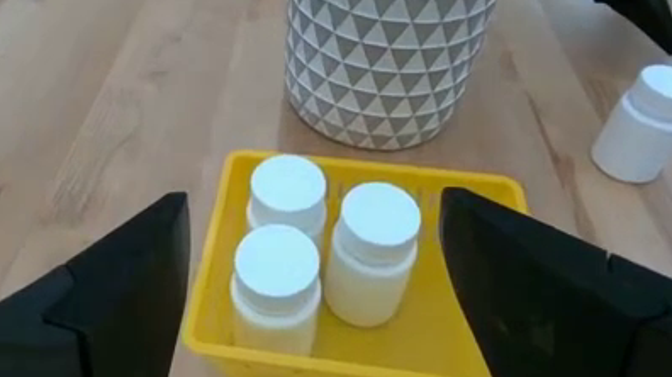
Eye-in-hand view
- Is the bottle at 375,233's width bigger than 3 inches?
- No.
- How far away from the viewer does the bottle at 375,233 sit (inches)?
- Roughly 9.3 inches.
